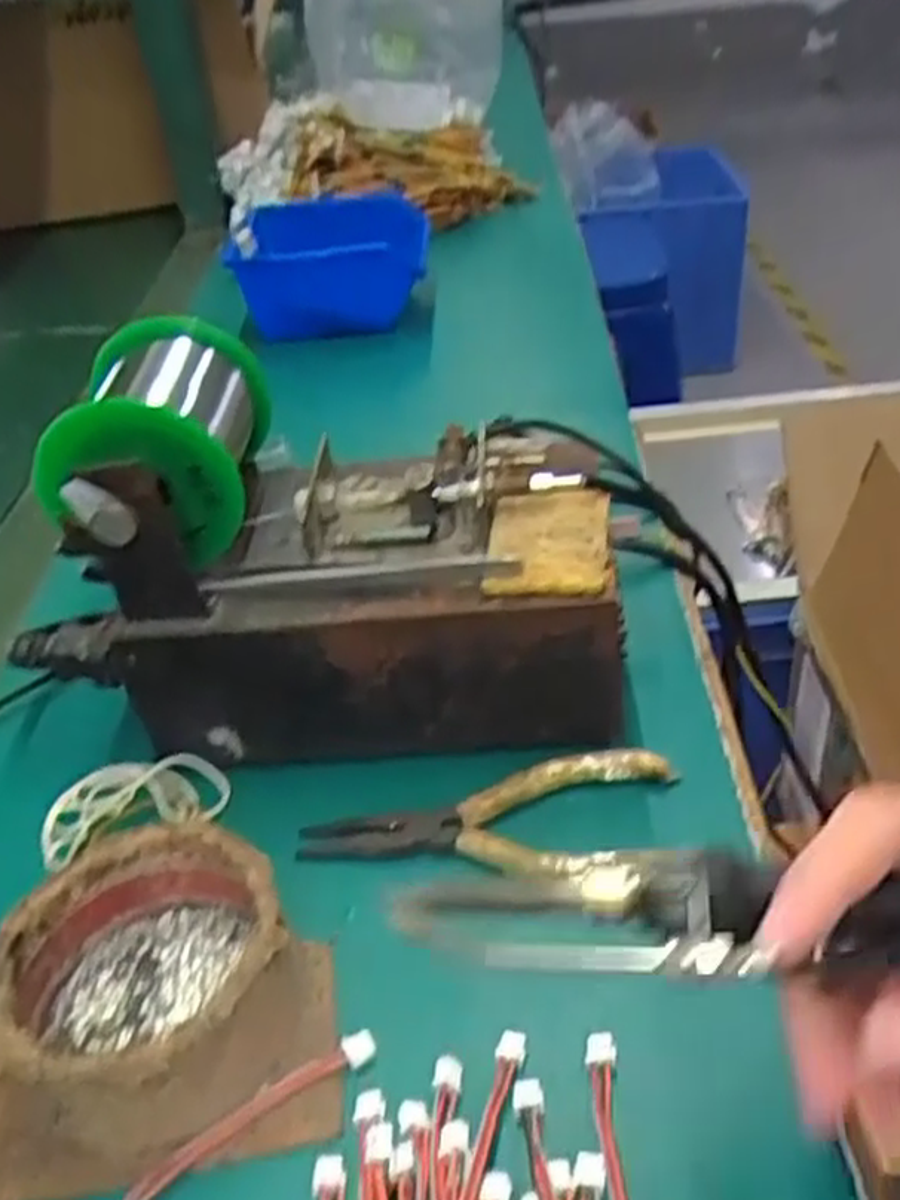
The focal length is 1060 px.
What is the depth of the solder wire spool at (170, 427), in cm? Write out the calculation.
Edges: (250, 349), (190, 560)
Physical size ≈ 8.2 cm
Size in pixels = √((250 - 190)² + (560 - 349)²) = 219 px
Depth = focal length · physical size / size in pixels = 1060 · 8.2 / 219 = 39.7 cm
